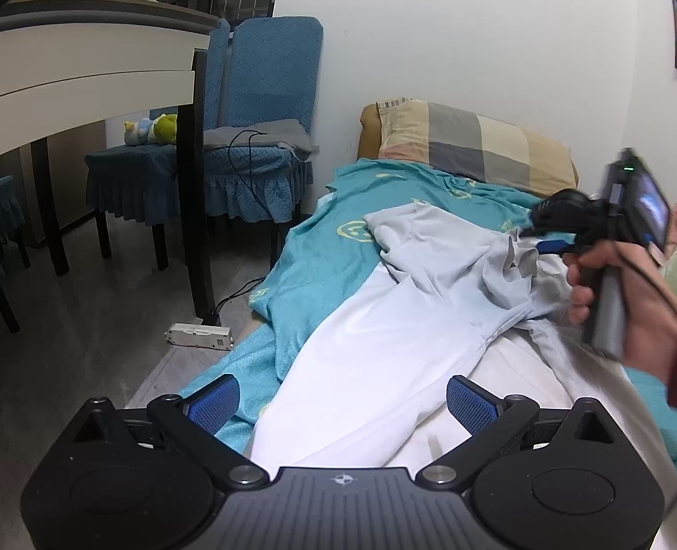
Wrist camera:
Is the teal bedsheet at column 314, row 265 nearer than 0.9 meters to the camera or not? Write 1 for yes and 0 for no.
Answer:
1
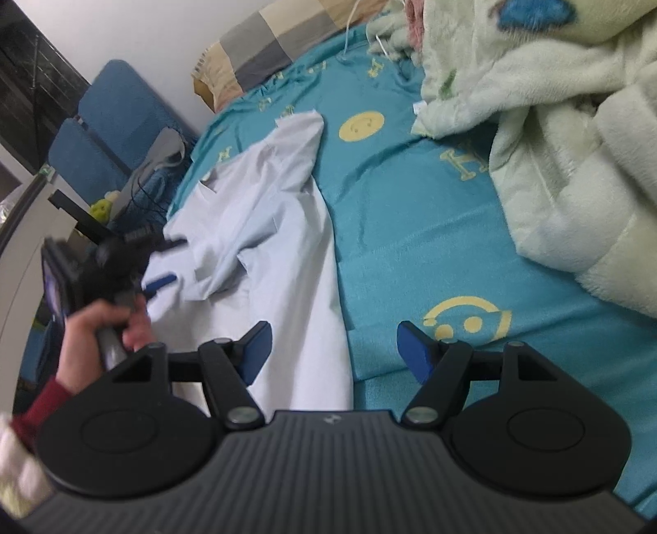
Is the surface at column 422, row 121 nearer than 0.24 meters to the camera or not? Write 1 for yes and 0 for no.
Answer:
0
